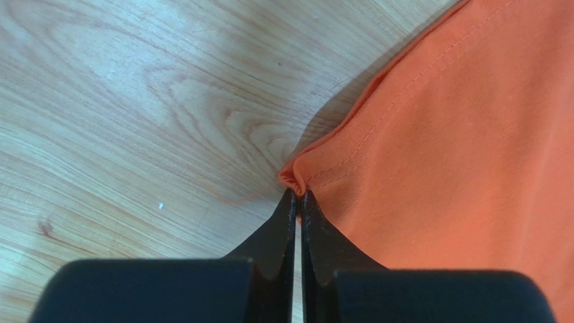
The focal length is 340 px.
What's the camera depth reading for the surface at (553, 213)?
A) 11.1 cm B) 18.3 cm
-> B
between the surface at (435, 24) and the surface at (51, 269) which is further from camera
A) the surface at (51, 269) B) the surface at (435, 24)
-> A
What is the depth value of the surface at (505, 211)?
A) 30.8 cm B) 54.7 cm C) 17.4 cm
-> C
